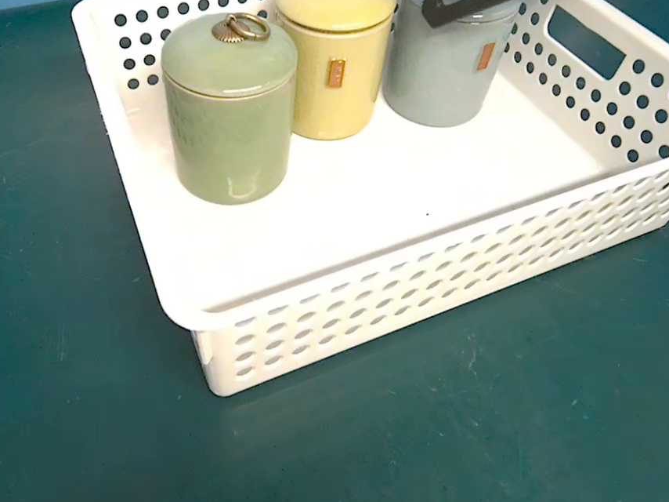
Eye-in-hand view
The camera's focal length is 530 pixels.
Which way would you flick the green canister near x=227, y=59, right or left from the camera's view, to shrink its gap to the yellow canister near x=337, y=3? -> Right
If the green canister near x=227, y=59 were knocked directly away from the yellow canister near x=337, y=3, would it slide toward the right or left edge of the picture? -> Left
